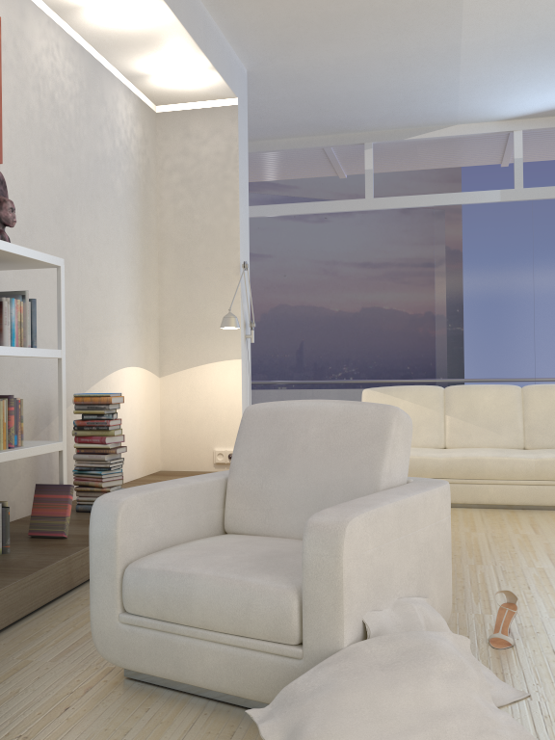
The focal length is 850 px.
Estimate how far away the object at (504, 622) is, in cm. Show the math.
Opposite edges: (506, 589), (499, 649)
True size ≈ 21.3 cm
Apparent size = √((506 - 499)² + (649 - 589)²) = 60 px
Depth = focal length × true size / apparent size = 850 × 21.3 / 60 = 301.8 cm
